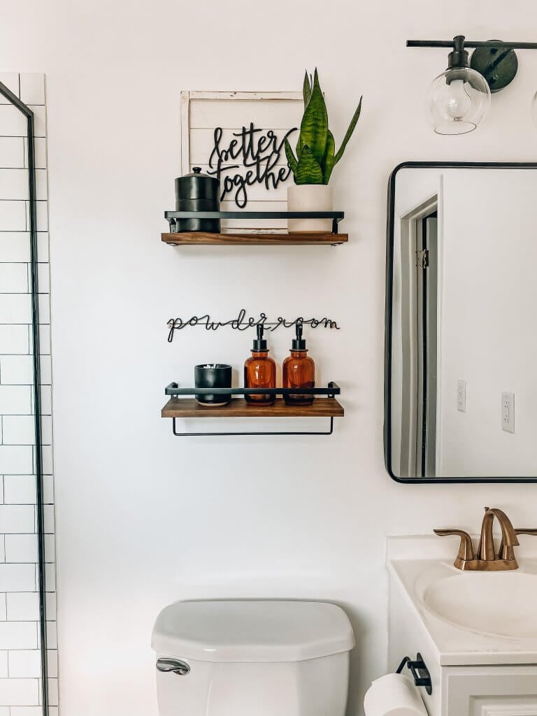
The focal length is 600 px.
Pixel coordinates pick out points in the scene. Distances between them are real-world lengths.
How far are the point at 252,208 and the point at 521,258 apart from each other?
655mm

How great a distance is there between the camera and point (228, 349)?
1.46m

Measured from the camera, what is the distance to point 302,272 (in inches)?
56.9

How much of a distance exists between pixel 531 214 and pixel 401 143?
0.35m

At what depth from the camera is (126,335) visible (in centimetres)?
145

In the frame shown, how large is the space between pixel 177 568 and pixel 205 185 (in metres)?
0.92

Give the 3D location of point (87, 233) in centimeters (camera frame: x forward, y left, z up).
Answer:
(142, 43, 30)

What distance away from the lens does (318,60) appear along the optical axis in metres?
1.41

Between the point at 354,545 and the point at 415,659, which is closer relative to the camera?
the point at 415,659

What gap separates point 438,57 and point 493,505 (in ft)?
3.61

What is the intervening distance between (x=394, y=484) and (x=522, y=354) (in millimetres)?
445

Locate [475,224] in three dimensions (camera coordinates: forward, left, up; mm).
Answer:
(1419, -491, 317)

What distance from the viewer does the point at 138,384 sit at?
4.78ft

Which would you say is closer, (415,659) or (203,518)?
(415,659)

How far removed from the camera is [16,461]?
1353mm

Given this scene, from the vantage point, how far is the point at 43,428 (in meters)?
1.45

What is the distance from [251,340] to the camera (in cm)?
145

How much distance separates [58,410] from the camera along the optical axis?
145cm

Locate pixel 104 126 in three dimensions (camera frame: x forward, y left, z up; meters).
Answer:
(1.41, 0.39, 0.55)

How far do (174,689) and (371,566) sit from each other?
540mm
